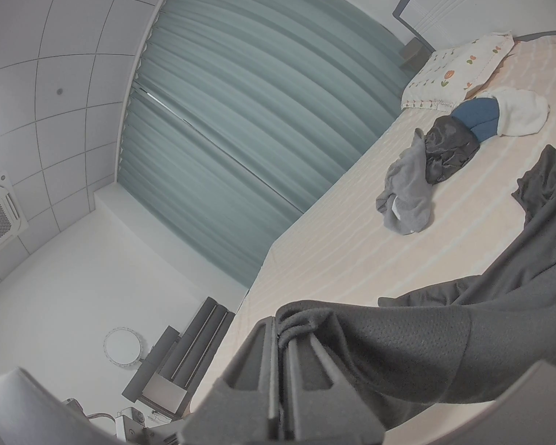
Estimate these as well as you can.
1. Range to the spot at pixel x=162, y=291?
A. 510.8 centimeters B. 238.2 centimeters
B. 238.2 centimeters
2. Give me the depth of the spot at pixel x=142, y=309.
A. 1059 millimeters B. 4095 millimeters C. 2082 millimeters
C. 2082 millimeters
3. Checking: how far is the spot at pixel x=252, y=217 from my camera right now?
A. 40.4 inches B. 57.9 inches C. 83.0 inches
C. 83.0 inches
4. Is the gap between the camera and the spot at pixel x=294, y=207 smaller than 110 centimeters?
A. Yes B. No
B. No
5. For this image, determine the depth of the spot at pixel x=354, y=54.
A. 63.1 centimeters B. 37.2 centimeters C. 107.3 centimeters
C. 107.3 centimeters
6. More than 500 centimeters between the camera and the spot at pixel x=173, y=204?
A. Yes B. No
B. No
